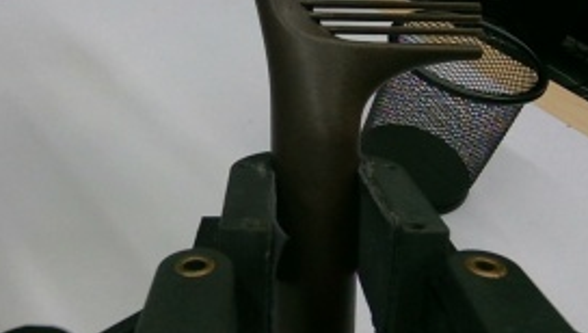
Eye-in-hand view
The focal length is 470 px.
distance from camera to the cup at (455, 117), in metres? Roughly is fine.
Roughly 0.25 metres
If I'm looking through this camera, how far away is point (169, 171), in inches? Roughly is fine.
Roughly 12 inches
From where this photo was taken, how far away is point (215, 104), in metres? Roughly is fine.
Roughly 0.35 metres
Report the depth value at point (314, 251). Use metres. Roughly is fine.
Roughly 0.08 metres
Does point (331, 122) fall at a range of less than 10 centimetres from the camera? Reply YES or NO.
YES
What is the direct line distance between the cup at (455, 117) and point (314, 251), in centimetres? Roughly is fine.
Roughly 19 centimetres
